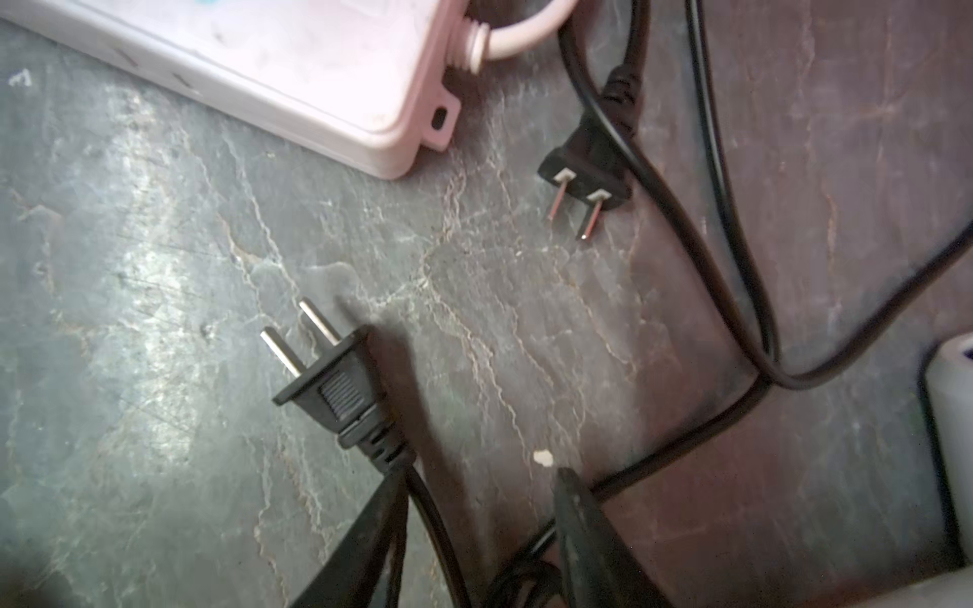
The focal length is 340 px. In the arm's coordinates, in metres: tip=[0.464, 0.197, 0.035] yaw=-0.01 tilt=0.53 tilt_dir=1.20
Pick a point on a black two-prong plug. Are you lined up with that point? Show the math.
Black two-prong plug: pixel (336, 389)
Going straight down, the gripper lands at: (470, 462)
Gap right in the picture ~ -0.040 m
Gap up in the picture ~ 0.026 m
Picture right, in the arm's axes = (cos(yaw), sin(yaw)) = (cos(-0.01), sin(-0.01)) = (1.000, -0.010)
Picture up, in the arm's axes = (-sin(yaw), cos(yaw)) = (0.010, 1.000)
Move = gap right * picture right + gap up * picture up = -0.040 * (1.000, -0.010) + 0.026 * (0.010, 1.000) = (-0.040, 0.026) m
Goal = tip + move = (0.464, 0.197) + (-0.040, 0.026) = (0.424, 0.223) m
Length of the move = sqrt((-0.040)**2 + 0.026**2) = 0.048 m
Lined up (within 0.02 m)? 0.048 >= 0.02, so no
